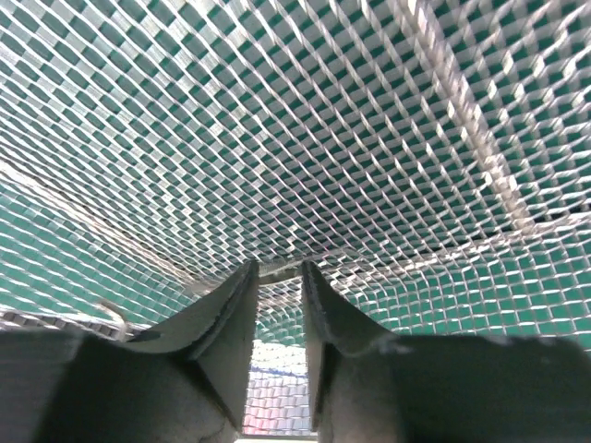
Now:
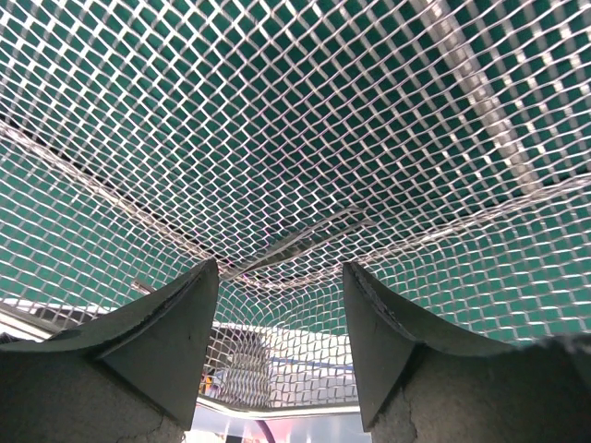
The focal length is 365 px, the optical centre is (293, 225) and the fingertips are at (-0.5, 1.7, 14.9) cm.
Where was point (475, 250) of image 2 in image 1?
[459, 282]
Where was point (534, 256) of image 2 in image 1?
[521, 294]
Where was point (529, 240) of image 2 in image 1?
[517, 276]
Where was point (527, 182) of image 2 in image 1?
[518, 218]
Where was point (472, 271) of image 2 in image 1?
[456, 304]
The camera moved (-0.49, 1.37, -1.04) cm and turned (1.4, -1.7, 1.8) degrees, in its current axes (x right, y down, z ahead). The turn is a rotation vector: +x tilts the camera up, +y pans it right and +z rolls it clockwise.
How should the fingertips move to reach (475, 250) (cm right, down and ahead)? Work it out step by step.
Match in image 1: (459, 282)
Lens distortion: small
Without the rotation = (459, 282) rotated by (-1.4, 1.7, -1.8) degrees = (475, 287)
Parallax in y = 287 - 250 = 37 px
Pixels from centre = 287 - 225 = 62 px
Depth = (focal length * move down - pixels from centre * move ahead) / parallax = (365 * 1.37 - 62 * (-1.04)) / 37 = (500.05 - (-64.48)) / 37 = 564.53 / 37 = 15.3 cm
Right of the camera = (x - centre x) * depth / focal length = (475 - 293) * 15.3 / 365 = 7.6 cm
Down from the camera = (y - centre y) * depth / focal length = (250 - 225) * 15.3 / 365 = 1.0 cm
Offset = (right, down, depth) - fingertips = (7.6, 1.0, 15.3) - (-0.5, 1.7, 14.9) = (8.1, -0.7, 0.4) cm
Between the fingers? no
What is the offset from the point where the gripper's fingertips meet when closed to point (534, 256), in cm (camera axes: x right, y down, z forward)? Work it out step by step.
Match in image 1: (521, 294)
Lens distortion: small
Without the rotation = (521, 294) rotated by (-1.4, 1.7, -1.8) degrees = (540, 297)
Parallax in y = 297 - 256 = 41 px
Pixels from centre = 297 - 225 = 72 px
Depth = (focal length * move down - pixels from centre * move ahead) / parallax = (365 * 1.37 - 72 * (-1.04)) / 41 = (500.05 - (-74.88)) / 41 = 574.93 / 41 = 14.0 cm
Right of the camera: about 9.4 cm
Down from the camera: about 1.2 cm
Offset = (right, down, depth) - fingertips = (9.4, 1.2, 14.0) - (-0.5, 1.7, 14.9) = (9.9, -0.5, -0.9) cm
Between the fingers? no
